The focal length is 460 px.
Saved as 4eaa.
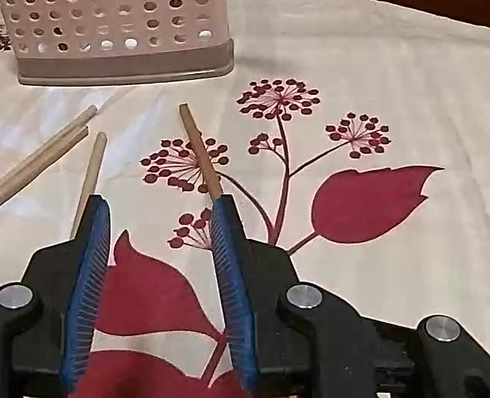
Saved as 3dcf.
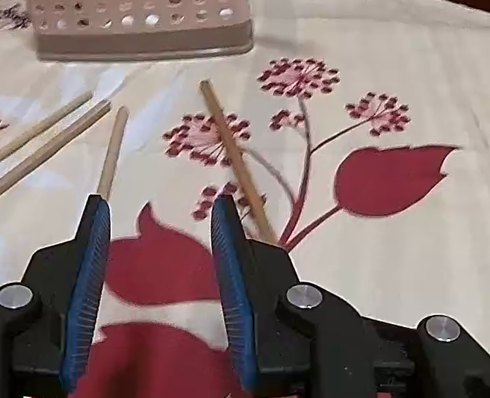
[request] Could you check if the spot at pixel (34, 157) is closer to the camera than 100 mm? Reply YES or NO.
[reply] NO.
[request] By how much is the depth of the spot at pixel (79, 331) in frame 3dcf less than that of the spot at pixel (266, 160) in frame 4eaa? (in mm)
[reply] 198 mm.
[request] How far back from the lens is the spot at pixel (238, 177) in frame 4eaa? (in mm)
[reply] 266 mm.
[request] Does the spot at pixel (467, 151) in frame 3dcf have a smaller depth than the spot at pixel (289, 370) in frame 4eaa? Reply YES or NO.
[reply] NO.
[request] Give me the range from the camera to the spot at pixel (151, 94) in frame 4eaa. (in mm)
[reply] 333 mm.
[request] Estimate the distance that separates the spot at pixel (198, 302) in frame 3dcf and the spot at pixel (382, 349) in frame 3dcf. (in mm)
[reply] 124 mm.
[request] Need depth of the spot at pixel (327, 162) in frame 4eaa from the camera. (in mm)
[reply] 272 mm.
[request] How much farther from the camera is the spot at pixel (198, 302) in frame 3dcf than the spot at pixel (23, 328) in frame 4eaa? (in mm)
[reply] 123 mm.
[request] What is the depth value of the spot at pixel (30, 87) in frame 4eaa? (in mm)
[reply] 347 mm.
